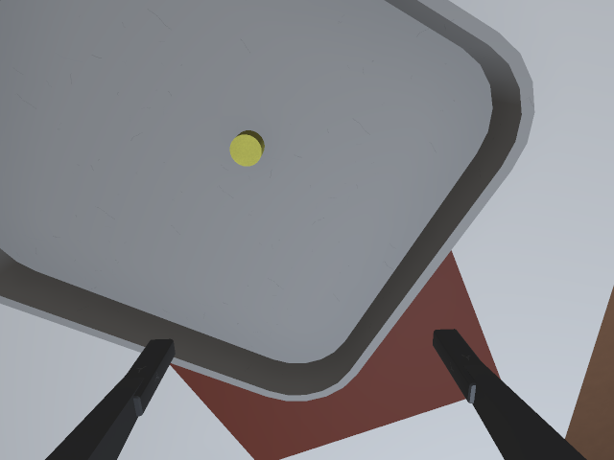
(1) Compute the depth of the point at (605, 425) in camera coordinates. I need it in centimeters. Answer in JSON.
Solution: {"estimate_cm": 162.2}
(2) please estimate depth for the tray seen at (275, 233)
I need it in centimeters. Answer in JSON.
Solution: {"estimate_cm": 23.9}
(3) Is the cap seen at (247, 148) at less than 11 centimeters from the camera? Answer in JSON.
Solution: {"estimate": false}
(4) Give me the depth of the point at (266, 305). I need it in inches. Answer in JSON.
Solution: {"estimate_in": 10.4}
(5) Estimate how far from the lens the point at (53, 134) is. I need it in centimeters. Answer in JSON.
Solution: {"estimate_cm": 21.3}
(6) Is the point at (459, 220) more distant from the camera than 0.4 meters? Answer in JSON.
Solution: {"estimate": false}
